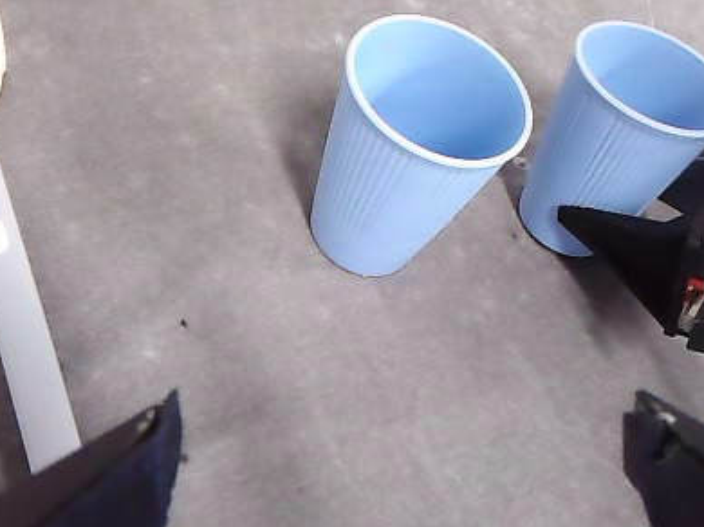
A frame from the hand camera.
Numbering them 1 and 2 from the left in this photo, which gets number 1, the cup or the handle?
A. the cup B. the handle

B. the handle

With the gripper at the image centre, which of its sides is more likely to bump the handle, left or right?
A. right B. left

B. left

